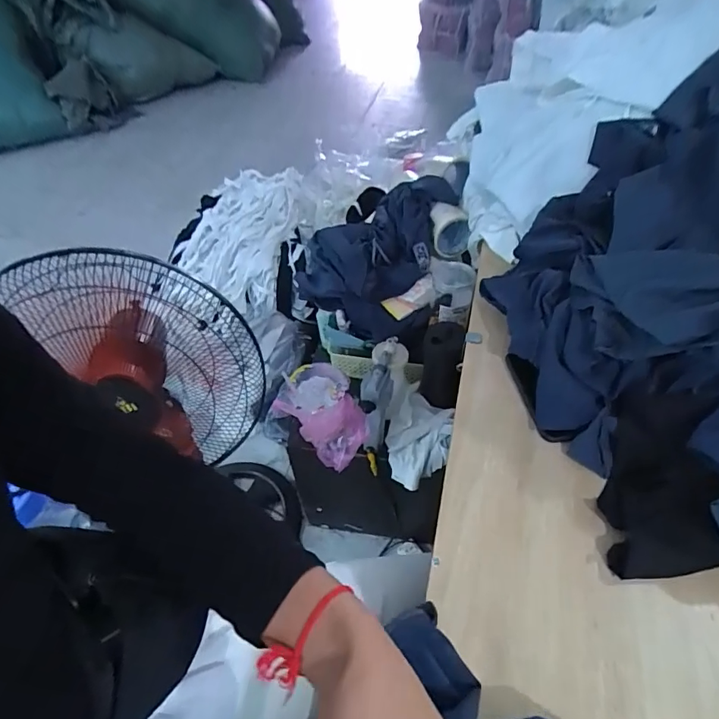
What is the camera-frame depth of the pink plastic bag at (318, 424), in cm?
94.7
